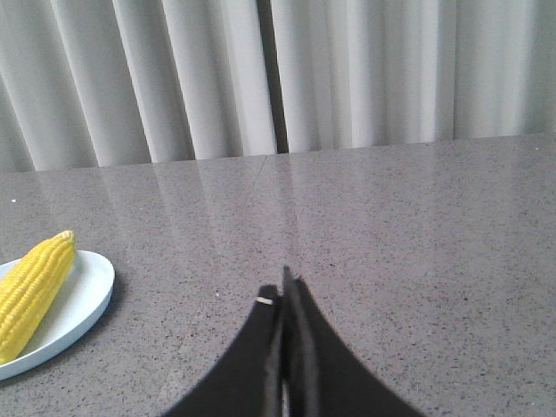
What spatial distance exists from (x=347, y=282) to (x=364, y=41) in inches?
17.52

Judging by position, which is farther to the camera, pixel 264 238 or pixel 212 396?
pixel 264 238

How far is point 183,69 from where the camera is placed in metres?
0.75

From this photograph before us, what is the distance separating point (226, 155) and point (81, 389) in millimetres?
554

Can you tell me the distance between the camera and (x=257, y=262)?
47.2cm

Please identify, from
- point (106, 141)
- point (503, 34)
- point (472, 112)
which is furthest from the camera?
point (106, 141)

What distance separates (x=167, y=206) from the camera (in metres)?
0.64

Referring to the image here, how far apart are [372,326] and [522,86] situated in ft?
1.77

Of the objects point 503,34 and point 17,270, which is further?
point 503,34

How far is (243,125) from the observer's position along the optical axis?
79.8cm

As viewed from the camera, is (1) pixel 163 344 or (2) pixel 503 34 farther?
(2) pixel 503 34

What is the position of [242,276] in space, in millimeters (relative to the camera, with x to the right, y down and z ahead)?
(-36, 70, 451)

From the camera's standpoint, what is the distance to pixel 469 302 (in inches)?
14.75

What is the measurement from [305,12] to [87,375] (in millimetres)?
601

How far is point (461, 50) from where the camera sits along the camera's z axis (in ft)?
2.32

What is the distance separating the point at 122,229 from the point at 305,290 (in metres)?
0.52

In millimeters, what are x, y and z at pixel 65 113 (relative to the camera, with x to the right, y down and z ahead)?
(-408, -182, 844)

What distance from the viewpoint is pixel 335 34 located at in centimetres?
71.0

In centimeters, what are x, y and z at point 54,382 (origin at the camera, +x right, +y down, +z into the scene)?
(-17.5, 13.6, 35.1)

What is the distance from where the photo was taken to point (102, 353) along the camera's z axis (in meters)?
0.37

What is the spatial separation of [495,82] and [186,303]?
23.80 inches

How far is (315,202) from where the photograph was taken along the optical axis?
586 millimetres

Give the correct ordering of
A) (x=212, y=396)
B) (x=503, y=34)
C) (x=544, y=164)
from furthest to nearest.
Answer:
1. (x=503, y=34)
2. (x=544, y=164)
3. (x=212, y=396)
